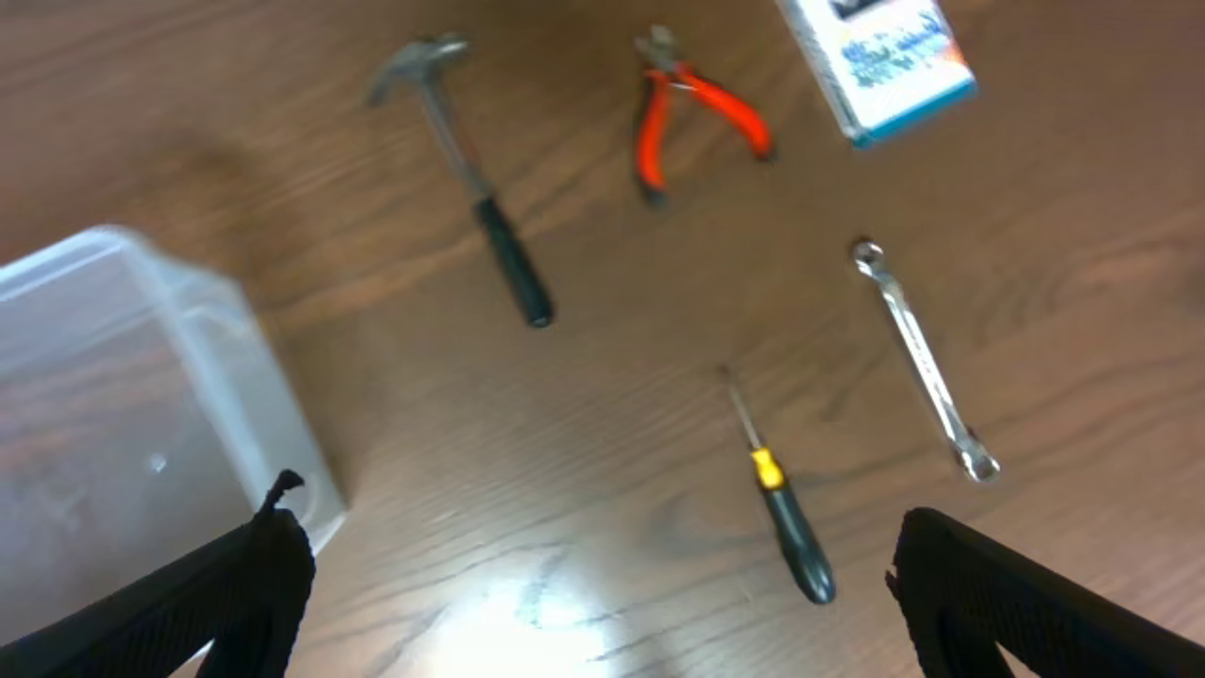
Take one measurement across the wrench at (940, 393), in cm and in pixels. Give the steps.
Actual size ≈ 17.1 cm
Endpoints: (857, 239), (988, 481)
Size in the image = √((988 - 857)² + (481 - 239)²) = 275 px
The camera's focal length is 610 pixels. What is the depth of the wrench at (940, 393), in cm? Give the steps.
Distance from the camera = focal length · actual size / size in the image = 610 · 17.1 / 275 = 37.9 cm
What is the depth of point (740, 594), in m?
0.375
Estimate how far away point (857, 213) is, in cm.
38.3
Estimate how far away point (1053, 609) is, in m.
0.066
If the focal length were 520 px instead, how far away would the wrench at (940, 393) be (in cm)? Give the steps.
Distance from the camera = focal length · actual size / size in the image = 520 · 17.1 / 275 = 32.3 cm
